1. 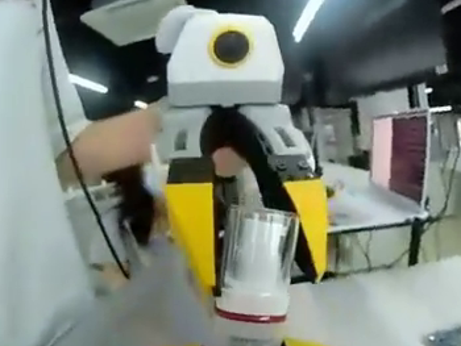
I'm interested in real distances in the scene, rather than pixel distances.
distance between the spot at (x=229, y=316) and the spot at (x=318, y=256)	0.041 m
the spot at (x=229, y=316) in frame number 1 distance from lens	0.085 m
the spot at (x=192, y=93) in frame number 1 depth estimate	0.177 m
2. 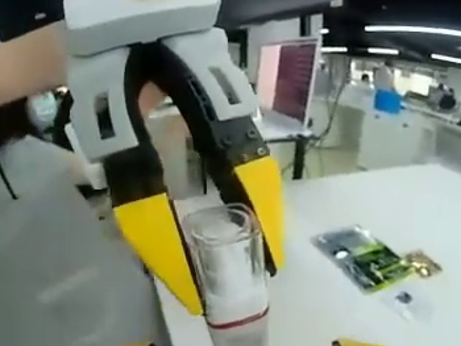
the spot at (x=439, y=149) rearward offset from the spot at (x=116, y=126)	1.575 m
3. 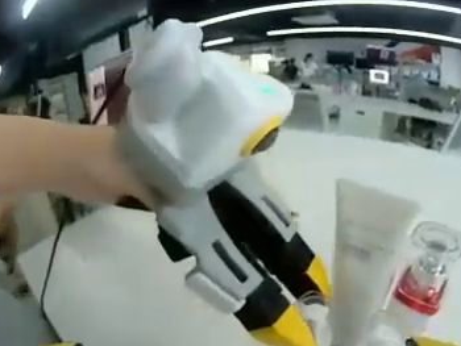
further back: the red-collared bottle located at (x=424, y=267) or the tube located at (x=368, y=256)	the tube
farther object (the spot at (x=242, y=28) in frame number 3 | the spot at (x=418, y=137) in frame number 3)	the spot at (x=242, y=28) in frame number 3
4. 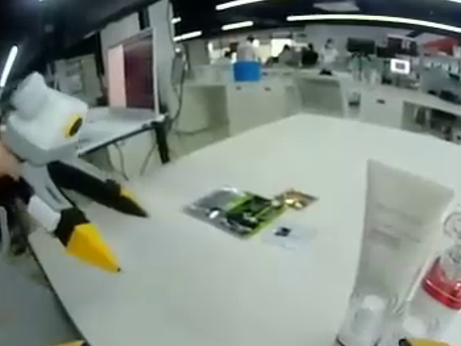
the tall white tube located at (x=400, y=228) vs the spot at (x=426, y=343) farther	the tall white tube located at (x=400, y=228)
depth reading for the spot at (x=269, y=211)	0.481 m
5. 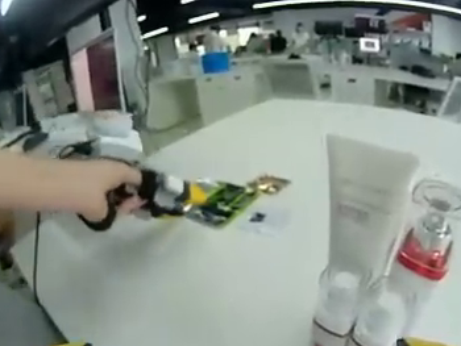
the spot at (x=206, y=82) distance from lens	2.982 m
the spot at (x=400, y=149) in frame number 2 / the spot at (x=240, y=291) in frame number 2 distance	2.779 m
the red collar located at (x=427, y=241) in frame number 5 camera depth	0.134 m
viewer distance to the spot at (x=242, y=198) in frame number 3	0.178 m
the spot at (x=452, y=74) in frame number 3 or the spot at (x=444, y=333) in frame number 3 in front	the spot at (x=444, y=333) in frame number 3
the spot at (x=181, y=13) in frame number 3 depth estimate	4.473 m
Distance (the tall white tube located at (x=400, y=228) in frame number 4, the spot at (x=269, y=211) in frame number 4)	0.335 m
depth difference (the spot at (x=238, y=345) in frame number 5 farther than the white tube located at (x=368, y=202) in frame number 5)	0.075 m
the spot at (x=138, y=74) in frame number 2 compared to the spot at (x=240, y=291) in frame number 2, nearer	the spot at (x=240, y=291) in frame number 2
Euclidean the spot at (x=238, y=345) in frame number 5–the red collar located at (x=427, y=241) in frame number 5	0.197 m
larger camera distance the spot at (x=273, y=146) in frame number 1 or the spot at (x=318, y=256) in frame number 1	the spot at (x=273, y=146) in frame number 1
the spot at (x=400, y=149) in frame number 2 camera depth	2.330 m
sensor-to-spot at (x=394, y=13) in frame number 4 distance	3.606 m
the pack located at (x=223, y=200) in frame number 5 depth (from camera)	0.487 m
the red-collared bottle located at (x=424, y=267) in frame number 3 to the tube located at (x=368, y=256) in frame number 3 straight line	0.042 m
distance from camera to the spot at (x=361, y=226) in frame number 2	0.501 m
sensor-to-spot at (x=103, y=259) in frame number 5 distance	0.388 m
